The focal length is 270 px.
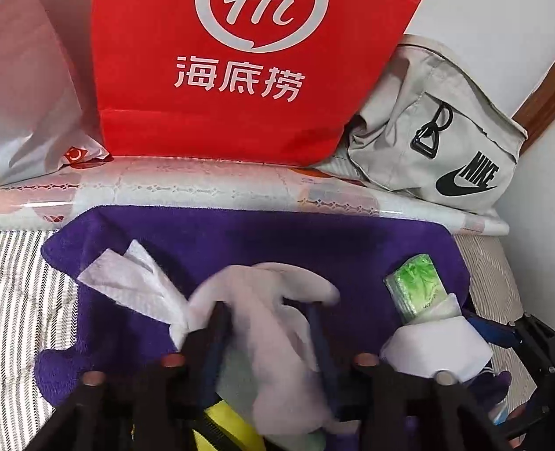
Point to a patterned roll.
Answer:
(186, 190)

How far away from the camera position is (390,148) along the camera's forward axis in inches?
10.23

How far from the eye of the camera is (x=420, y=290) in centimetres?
20.8

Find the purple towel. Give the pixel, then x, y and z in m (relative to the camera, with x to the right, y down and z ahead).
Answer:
(273, 243), at (-0.003, 0.013, 0.194)

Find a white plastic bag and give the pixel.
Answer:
(1, 89)

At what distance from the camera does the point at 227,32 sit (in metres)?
0.143

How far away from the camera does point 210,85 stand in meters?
0.176

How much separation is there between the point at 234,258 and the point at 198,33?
15.8 cm

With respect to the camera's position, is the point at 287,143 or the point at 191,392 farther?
the point at 287,143

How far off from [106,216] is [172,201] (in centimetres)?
4.4

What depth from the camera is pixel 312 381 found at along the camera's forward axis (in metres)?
0.090

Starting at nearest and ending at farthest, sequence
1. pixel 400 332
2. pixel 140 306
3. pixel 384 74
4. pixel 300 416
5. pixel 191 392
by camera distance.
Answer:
1. pixel 191 392
2. pixel 300 416
3. pixel 140 306
4. pixel 400 332
5. pixel 384 74

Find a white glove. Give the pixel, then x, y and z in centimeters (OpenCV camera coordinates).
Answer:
[273,357], at (-0.1, 5.1, 9.6)

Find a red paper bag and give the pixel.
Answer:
(256, 45)

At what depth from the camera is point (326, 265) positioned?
0.213 metres

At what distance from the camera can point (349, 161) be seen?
317mm

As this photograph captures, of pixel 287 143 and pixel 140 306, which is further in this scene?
pixel 287 143

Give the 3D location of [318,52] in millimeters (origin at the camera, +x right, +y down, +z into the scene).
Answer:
(30, -126, 166)

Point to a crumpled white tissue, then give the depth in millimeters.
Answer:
(133,282), 136 millimeters

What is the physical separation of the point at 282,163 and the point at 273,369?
7.95 inches

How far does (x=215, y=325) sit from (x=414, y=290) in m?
0.180

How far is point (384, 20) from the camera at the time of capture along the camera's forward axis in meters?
0.145

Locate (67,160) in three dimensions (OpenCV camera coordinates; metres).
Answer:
(-0.177, -0.058, 0.172)
